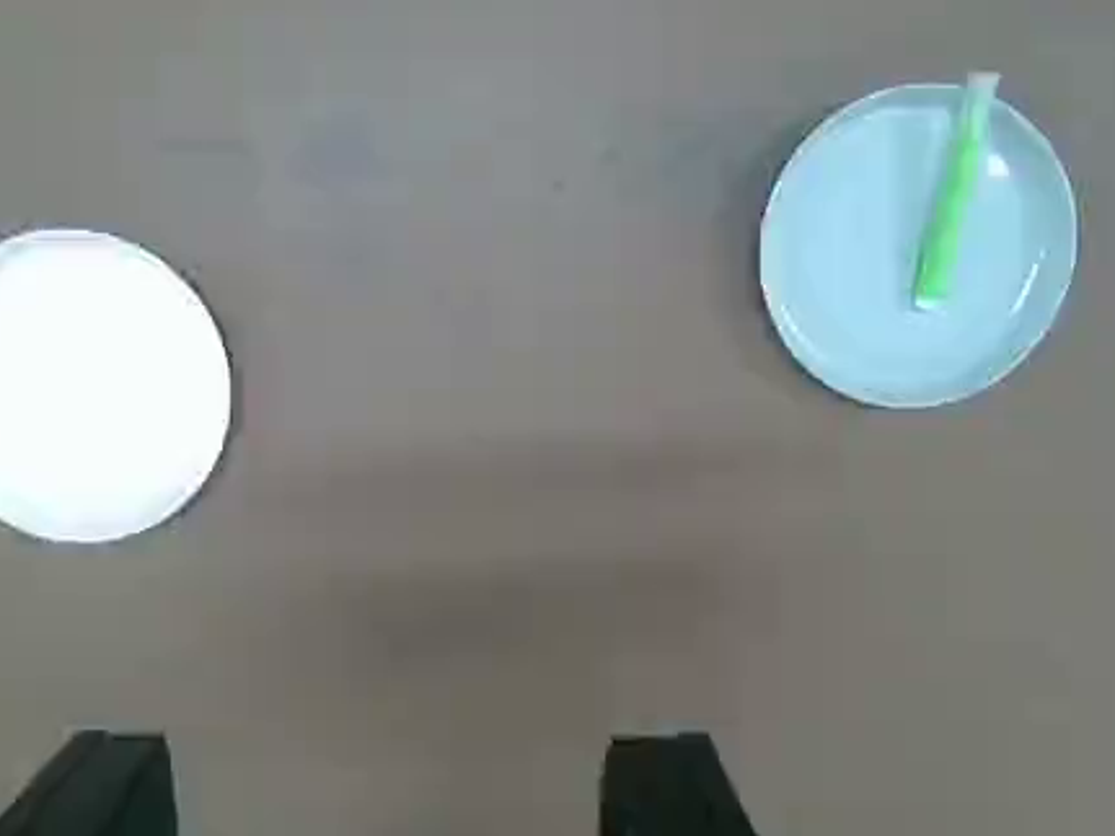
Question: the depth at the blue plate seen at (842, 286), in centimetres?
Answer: 58.9

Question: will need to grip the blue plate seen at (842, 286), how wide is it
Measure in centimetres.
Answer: 18.6

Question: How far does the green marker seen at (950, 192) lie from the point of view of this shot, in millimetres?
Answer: 572

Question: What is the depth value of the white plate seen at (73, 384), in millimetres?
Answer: 593

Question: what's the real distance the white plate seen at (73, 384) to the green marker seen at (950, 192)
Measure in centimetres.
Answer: 52.3

